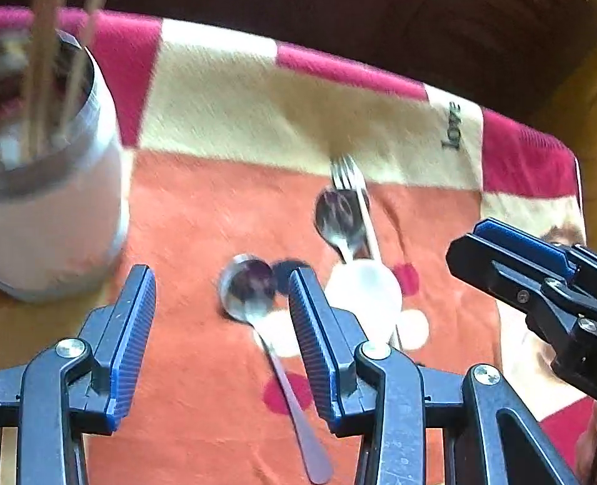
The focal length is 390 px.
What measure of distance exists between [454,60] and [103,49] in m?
1.097

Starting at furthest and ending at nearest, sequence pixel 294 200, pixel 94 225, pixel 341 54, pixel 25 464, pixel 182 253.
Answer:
pixel 341 54 > pixel 294 200 > pixel 182 253 > pixel 94 225 > pixel 25 464

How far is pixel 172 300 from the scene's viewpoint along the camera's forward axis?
23.0cm

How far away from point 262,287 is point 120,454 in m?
0.140

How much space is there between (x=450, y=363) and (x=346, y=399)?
25.7cm

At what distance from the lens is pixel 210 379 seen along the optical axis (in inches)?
8.65

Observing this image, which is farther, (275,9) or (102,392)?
(275,9)

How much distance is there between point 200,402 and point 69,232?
12.7 centimetres

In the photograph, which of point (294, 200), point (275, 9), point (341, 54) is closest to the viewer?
point (294, 200)

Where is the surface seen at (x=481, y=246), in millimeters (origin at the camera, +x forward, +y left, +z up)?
(146, -75, -4)

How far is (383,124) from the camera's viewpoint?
33.5 centimetres

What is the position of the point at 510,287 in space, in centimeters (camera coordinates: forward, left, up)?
(13.2, -8.2, -2.0)

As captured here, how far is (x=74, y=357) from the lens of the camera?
0.070 metres

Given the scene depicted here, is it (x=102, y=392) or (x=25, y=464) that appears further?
(x=102, y=392)

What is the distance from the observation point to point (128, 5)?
2.654ft

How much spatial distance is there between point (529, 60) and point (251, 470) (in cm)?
133.1

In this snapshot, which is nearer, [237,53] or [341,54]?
[237,53]

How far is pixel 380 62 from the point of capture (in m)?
1.048

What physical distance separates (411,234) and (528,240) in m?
0.164

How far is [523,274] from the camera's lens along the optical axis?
13.4cm

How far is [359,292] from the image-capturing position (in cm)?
27.6

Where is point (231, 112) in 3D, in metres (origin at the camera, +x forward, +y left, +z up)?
(0.282, 0.050, 0.100)

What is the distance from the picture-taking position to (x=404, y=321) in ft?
0.962
